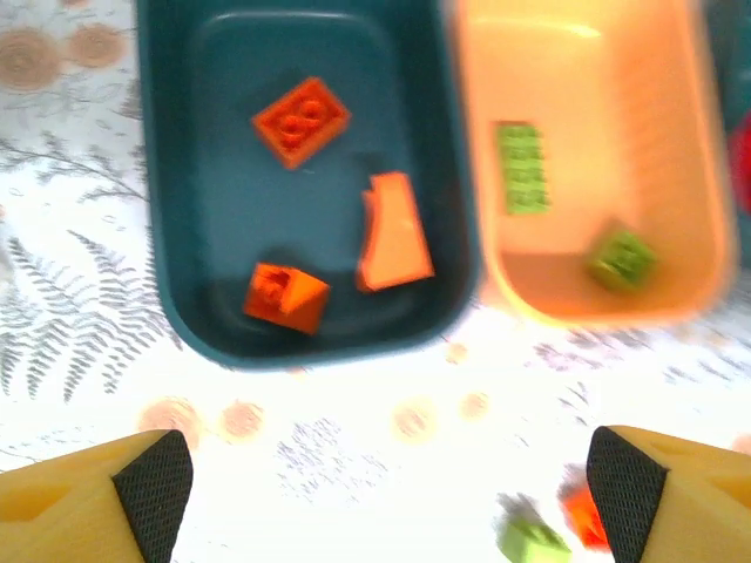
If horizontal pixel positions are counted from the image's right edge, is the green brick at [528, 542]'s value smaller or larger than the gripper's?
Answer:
smaller
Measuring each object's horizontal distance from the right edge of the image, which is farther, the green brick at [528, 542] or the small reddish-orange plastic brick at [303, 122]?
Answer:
the small reddish-orange plastic brick
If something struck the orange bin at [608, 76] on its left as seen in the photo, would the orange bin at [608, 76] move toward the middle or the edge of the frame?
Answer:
the edge
